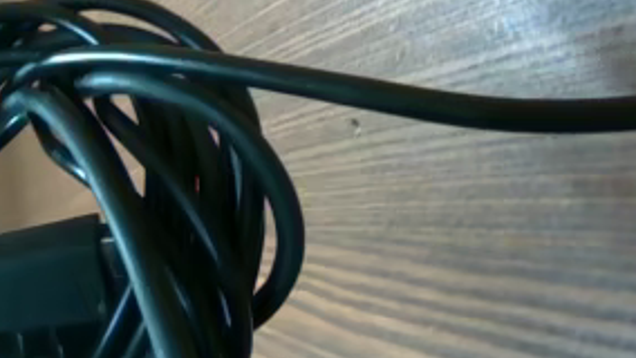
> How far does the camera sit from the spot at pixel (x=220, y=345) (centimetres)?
9.4 centimetres
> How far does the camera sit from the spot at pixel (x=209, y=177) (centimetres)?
10.5 centimetres
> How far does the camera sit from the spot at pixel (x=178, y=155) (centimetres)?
10.3 centimetres
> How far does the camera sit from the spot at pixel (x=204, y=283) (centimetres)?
9.8 centimetres
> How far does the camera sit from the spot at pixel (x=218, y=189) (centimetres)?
10.5 centimetres
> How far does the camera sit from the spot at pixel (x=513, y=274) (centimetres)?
15.7 centimetres
